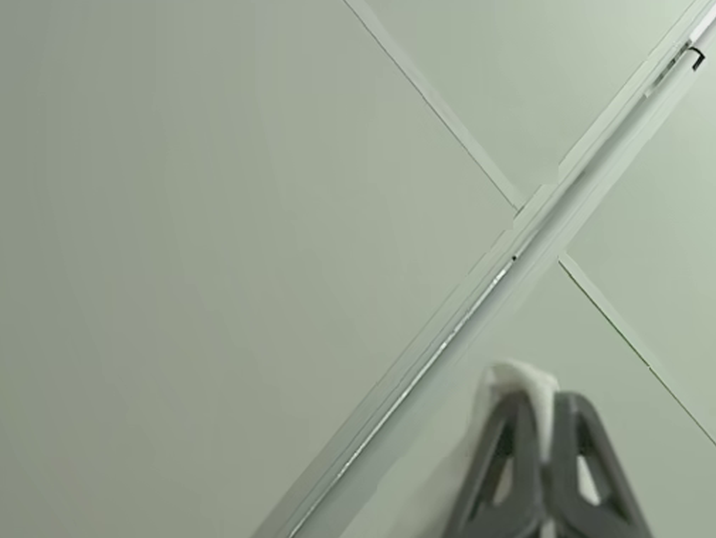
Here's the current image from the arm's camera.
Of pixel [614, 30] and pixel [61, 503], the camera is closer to pixel [61, 503].
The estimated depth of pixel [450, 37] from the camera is 77.2 cm.
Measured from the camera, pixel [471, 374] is 76.0 cm away.
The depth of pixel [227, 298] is 69.0 cm.
